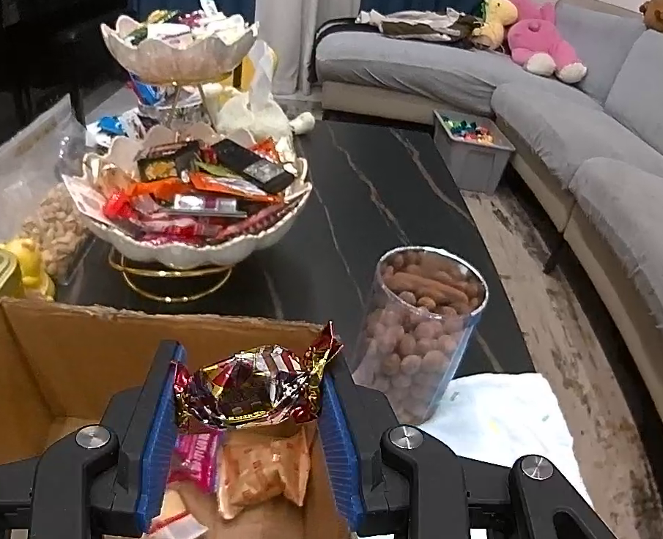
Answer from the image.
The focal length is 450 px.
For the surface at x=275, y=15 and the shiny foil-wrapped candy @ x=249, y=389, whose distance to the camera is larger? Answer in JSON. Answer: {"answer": "surface at x=275, y=15"}
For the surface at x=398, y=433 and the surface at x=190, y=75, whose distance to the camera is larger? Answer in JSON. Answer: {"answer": "surface at x=190, y=75"}
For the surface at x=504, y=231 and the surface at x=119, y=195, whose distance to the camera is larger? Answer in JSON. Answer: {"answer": "surface at x=504, y=231"}
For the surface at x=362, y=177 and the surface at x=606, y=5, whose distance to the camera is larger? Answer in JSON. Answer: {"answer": "surface at x=606, y=5"}
